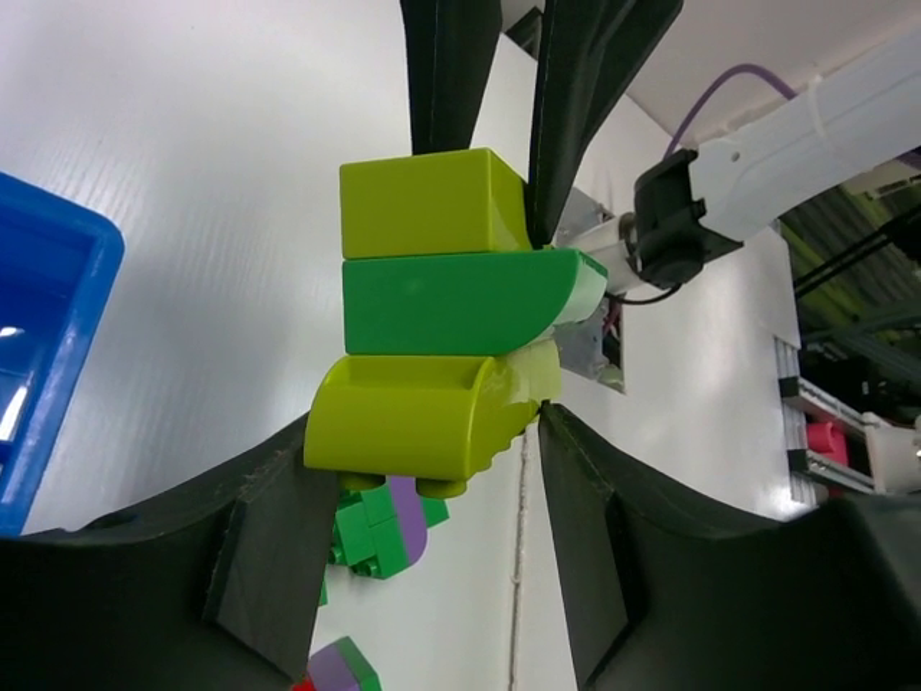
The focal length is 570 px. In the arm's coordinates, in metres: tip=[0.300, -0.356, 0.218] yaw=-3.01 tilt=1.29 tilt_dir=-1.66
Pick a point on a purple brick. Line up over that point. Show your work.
Purple brick: at (407, 504)
Spot straight below the gripper: (440, 416)
Offset right in the image ≈ 0.104 m (measured parallel to the ground, though from here the point appears left of the landing spot)
Offset up in the image ≈ -0.008 m
Image right, in the arm's axes = (cos(yaw), sin(yaw)) = (cos(-3.01), sin(-3.01)) = (-0.991, -0.131)
Image up, in the arm's axes = (-sin(yaw), cos(yaw)) = (0.131, -0.991)
Move = offset right × image right + offset up × image up = 0.104 × (-0.991, -0.131) + (-0.008) × (0.131, -0.991) = (-0.104, -0.006) m
Goal = tip + move = (0.300, -0.356) + (-0.104, -0.006) = (0.196, -0.362) m
Length of the move = √((-0.104)² + (-0.006)²) = 0.104 m
Already lined up (within 0.02 m)? 0.104 ≥ 0.02, so no
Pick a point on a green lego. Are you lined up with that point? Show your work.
Green lego: at (487, 303)
Spot straight below the gripper: (440, 416)
Offset right in the image ≈ -0.021 m (measured parallel to the ground, though from here the point appears right of the landing spot)
Offset up in the image ≈ 0.010 m
Image right, in the arm's axes = (cos(yaw), sin(yaw)) = (cos(-3.01), sin(-3.01)) = (-0.991, -0.131)
Image up, in the arm's axes = (-sin(yaw), cos(yaw)) = (0.131, -0.991)
Move = offset right × image right + offset up × image up = -0.021 × (-0.991, -0.131) + 0.010 × (0.131, -0.991) = (0.022, -0.007) m
Goal = tip + move = (0.300, -0.356) + (0.022, -0.007) = (0.322, -0.363) m
Length of the move = √(0.022² + (-0.007)²) = 0.023 m
Lined up (within 0.02 m)? 0.023 ≥ 0.02, so no
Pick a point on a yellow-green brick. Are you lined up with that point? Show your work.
Yellow-green brick: at (449, 202)
Spot straight below the gripper: (440, 416)
Offset right in the image ≈ -0.031 m
Offset up in the image ≈ 0.027 m
Image right, in the arm's axes = (cos(yaw), sin(yaw)) = (cos(-3.01), sin(-3.01)) = (-0.991, -0.131)
Image up, in the arm's axes = (-sin(yaw), cos(yaw)) = (0.131, -0.991)
Move = offset right × image right + offset up × image up = -0.031 × (-0.991, -0.131) + 0.027 × (0.131, -0.991) = (0.034, -0.023) m
Goal = tip + move = (0.300, -0.356) + (0.034, -0.023) = (0.334, -0.379) m
Length of the move = √(0.034² + (-0.023)²) = 0.041 m
Lined up (within 0.02 m)? 0.041 ≥ 0.02, so no
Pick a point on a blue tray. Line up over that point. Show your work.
Blue tray: at (62, 251)
Spot straight below the gripper: (440, 416)
Offset right in the image ≈ -0.094 m
Offset up in the image ≈ 0.086 m
Image right, in the arm's axes = (cos(yaw), sin(yaw)) = (cos(-3.01), sin(-3.01)) = (-0.991, -0.131)
Image up, in the arm's axes = (-sin(yaw), cos(yaw)) = (0.131, -0.991)
Move = offset right × image right + offset up × image up = -0.094 × (-0.991, -0.131) + 0.086 × (0.131, -0.991) = (0.104, -0.073) m
Goal = tip + move = (0.300, -0.356) + (0.104, -0.073) = (0.404, -0.429) m
Length of the move = √(0.104² + (-0.073)²) = 0.127 m
Already lined up (within 0.02 m)? 0.127 ≥ 0.02, so no
